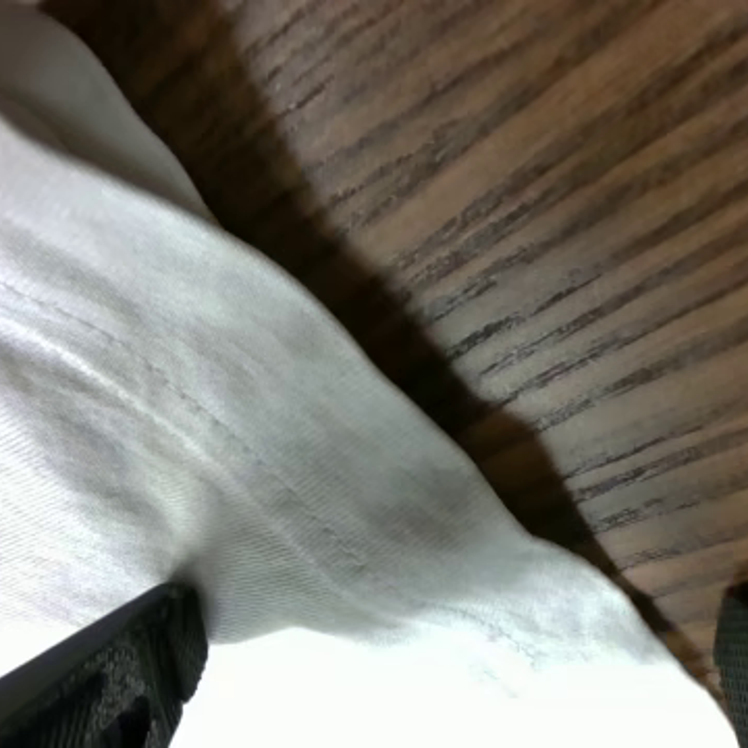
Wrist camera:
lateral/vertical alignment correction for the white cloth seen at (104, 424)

Left: 40 millimetres and up: 34 millimetres

